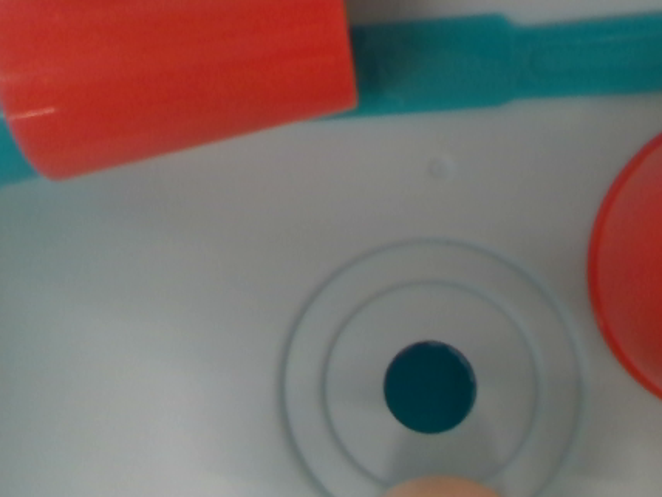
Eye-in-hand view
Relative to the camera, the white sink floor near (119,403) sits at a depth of 18.7 cm.
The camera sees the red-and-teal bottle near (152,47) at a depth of 15.0 cm.
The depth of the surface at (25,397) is 18.8 cm.
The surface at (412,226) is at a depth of 18.2 cm.
